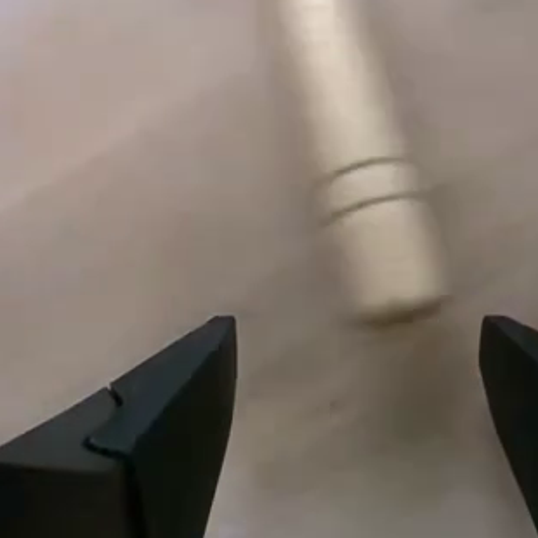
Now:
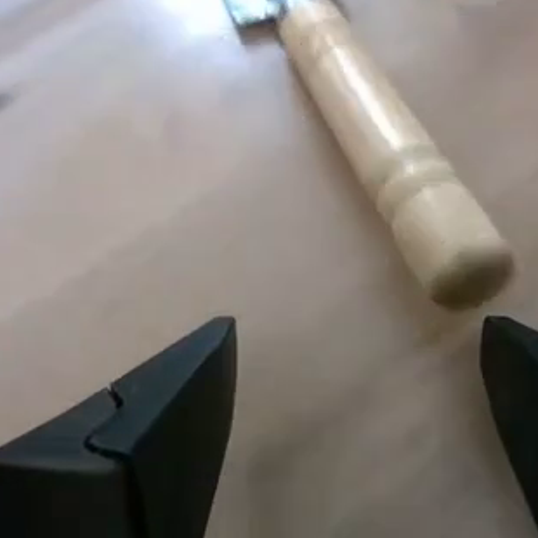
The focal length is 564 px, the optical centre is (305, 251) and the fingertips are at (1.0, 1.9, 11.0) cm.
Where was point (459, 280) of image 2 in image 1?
[388, 317]
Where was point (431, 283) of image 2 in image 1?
[361, 314]
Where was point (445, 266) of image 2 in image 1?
[375, 306]
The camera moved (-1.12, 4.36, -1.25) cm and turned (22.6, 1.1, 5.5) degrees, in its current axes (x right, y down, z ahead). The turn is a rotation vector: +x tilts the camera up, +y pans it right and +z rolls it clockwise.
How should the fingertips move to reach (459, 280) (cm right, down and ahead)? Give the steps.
Match in image 1: (388, 317)
Lens distortion: small
Corrected for the turn = (388, 317) rotated by (-22.6, -1.1, -5.5) degrees = (406, 557)
Parallax in y = 557 − 280 = 277 px
Pixels from centre = 557 − 251 = 306 px
Depth = (focal length × move down − pixels from centre × move ahead) / parallax = (564 × 4.36 − 306 × (-1.25)) / 277 = (2459.04 − (-382.5)) / 277 = 2841.54 / 277 = 10.3 cm
Right of the camera = (x − centre x) × depth / focal length = (459 − 305) × 10.3 / 564 = 2.8 cm
Down from the camera = (y − centre y) × depth / focal length = (280 − 251) × 10.3 / 564 = 0.5 cm
Offset = (right, down, depth) − fingertips = (2.8, 0.5, 10.3) − (1.0, 1.9, 11.0) = (1.8, -1.4, -0.7) cm
Between the fingers? maybe
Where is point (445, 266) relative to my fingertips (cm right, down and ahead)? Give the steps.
Match in image 1: (375, 306)
Lens distortion: small
Corrected for the turn = (375, 306) rotated by (-22.6, -1.1, -5.5) degrees = (389, 544)
Parallax in y = 544 − 266 = 278 px
Pixels from centre = 544 − 251 = 293 px
Depth = (focal length × move down − pixels from centre × move ahead) / parallax = (564 × 4.36 − 293 × (-1.25)) / 278 = (2459.04 − (-366.25)) / 278 = 2825.29 / 278 = 10.2 cm
Right of the camera = (x − centre x) × depth / focal length = (445 − 305) × 10.2 / 564 = 2.5 cm
Down from the camera = (y − centre y) × depth / focal length = (266 − 251) × 10.2 / 564 = 0.3 cm
Offset = (right, down, depth) − fingertips = (2.5, 0.3, 10.2) − (1.0, 1.9, 11.0) = (1.5, -1.6, -0.8) cm
Between the fingers? maybe
